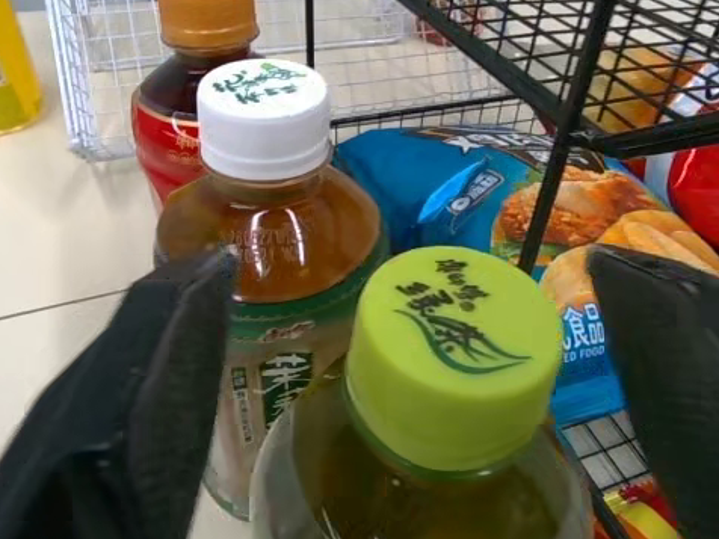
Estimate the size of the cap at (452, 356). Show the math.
Physical size ≈ 3.2 cm
Opposite edges: (423, 466), (481, 252)
Size in pixels = √((481 - 423)² + (466 - 252)²) = 222 px
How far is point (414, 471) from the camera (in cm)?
8.4
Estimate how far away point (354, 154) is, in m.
0.281
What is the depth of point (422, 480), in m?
0.084
